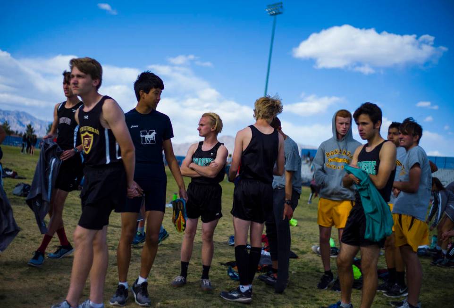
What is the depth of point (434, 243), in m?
7.988
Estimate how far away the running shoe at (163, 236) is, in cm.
671.1
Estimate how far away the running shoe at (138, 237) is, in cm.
628.1
